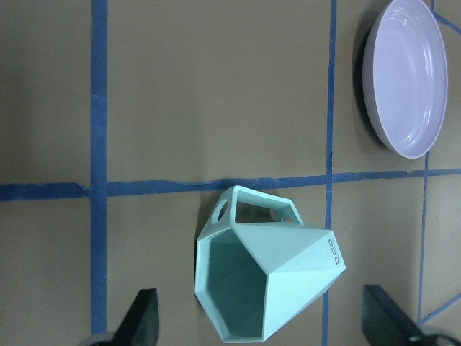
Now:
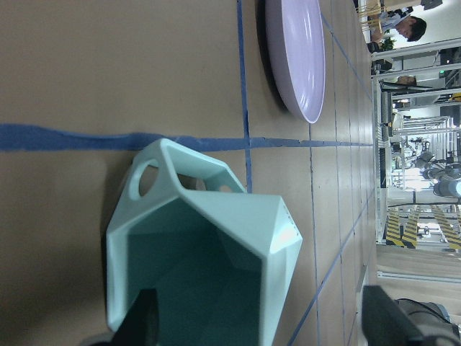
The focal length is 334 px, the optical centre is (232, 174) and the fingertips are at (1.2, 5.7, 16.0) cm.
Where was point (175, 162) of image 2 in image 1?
[248, 199]
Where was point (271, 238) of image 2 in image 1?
[283, 263]
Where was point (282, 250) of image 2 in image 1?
[301, 274]
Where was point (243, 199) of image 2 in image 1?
[281, 232]
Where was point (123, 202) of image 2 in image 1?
[207, 224]
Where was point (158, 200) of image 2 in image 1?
[222, 227]
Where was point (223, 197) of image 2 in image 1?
[266, 230]
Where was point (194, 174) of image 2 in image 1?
[267, 206]
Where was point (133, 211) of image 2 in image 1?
[210, 230]
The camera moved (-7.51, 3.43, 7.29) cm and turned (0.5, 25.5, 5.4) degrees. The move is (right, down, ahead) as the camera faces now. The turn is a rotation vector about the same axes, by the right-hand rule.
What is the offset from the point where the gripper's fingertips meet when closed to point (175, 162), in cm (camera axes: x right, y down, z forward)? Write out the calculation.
In image 1: (248, 199)
Lens distortion: small
With the camera's turn undone = (248, 199) rotated by (-0.5, -25.5, -5.4) degrees = (95, 210)
Disparity in x = 95 - 175 = -80 px
Pixels from centre = 95 - 232 = -137 px
Depth = (focal length × move right - pixels from centre × move ahead) / disparity = (334 × (-7.51) - (-137) × 7.29) / (-80) = (-2508.34 - (-998.73)) / (-80) = -1509.61 / (-80) = 18.9 cm
Right of the camera = (x - centre x) × depth / focal length = (175 - 232) × 18.9 / 334 = -3.2 cm
Down from the camera = (y - centre y) × depth / focal length = (162 - 174) × 18.9 / 334 = -0.7 cm
From the fingertips = (right, down, depth) - fingertips = (-3.2, -0.7, 18.9) - (1.2, 5.7, 16.0) = (-4.4, -6.4, 2.9) cm
Would the fingertips close on that exact spot? no
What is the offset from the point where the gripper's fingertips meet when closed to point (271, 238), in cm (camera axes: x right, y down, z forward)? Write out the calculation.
In image 1: (283, 263)
Lens distortion: small
With the camera's turn undone = (283, 263) rotated by (-0.5, -25.5, -5.4) degrees = (140, 271)
Disparity in x = 140 - 271 = -131 px
Pixels from centre = 140 - 232 = -92 px
Depth = (focal length × move right - pixels from centre × move ahead) / disparity = (334 × (-7.51) - (-92) × 7.29) / (-131) = (-2508.34 - (-670.68)) / (-131) = -1837.66 / (-131) = 14.0 cm
Right of the camera = (x - centre x) × depth / focal length = (271 - 232) × 14.0 / 334 = 1.6 cm
Down from the camera = (y - centre y) × depth / focal length = (238 - 174) × 14.0 / 334 = 2.7 cm
From the fingertips = (right, down, depth) - fingertips = (1.6, 2.7, 14.0) - (1.2, 5.7, 16.0) = (0.4, -3.0, -2.0) cm
Would the fingertips close on that exact spot? no
